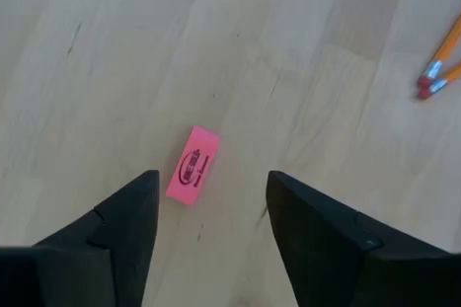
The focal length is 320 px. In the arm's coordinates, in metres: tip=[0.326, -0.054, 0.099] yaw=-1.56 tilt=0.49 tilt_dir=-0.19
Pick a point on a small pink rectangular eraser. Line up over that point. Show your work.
Small pink rectangular eraser: at (202, 144)
Where the gripper would land: (183, 182)
Offset right in the image: about 0.012 m
Offset up in the image: about 0.026 m
Image right, in the arm's axes = (cos(yaw), sin(yaw)) = (cos(-1.56), sin(-1.56)) = (0.011, -1.000)
Image up, in the arm's axes = (-sin(yaw), cos(yaw)) = (1.000, 0.011)
Move = offset right * image right + offset up * image up = 0.012 * (0.011, -1.000) + 0.026 * (1.000, 0.011) = (0.026, -0.012) m
New position = tip + move = (0.326, -0.054) + (0.026, -0.012) = (0.352, -0.066) m
Length of the move = sqrt(0.026^2 + (-0.012)^2) = 0.029 m
Lined up already (within 0.02 m)? 0.029 >= 0.02, so no
